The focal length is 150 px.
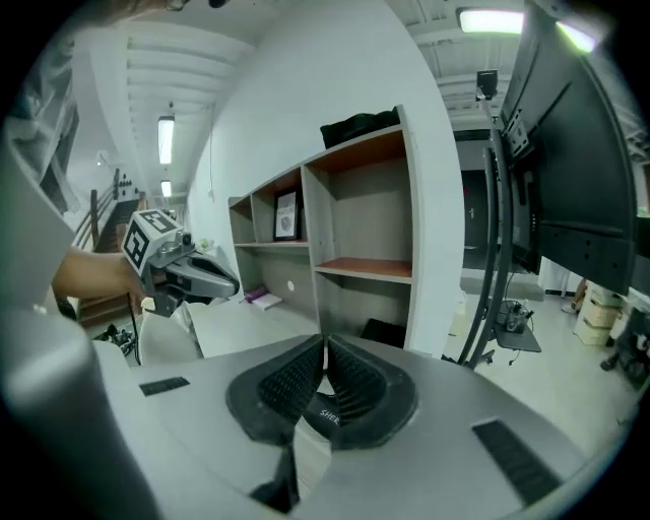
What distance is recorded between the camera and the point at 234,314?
694mm

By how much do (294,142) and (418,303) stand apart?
68.9cm

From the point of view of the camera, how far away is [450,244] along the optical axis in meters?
0.290

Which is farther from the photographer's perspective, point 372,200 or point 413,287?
point 372,200

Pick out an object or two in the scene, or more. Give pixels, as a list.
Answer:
- case [328, 414]

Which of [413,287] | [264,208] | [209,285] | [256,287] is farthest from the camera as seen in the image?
[256,287]

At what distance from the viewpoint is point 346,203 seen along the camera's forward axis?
1.474 ft

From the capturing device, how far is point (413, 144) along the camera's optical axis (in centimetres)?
20.8

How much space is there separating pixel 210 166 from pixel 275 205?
1.517 metres

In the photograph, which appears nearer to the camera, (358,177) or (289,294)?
(358,177)

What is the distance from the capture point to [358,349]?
84 millimetres

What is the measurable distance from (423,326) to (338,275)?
0.294 meters

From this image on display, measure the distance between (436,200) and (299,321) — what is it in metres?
0.636

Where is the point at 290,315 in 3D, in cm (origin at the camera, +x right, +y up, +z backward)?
(-16.6, -25.9, -67.8)

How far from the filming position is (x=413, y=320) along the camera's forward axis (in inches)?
10.69

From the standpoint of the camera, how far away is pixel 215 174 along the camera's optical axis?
4.027 ft

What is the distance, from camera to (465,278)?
2049 millimetres

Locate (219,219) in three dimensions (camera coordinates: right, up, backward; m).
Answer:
(-1.046, 0.387, -1.302)
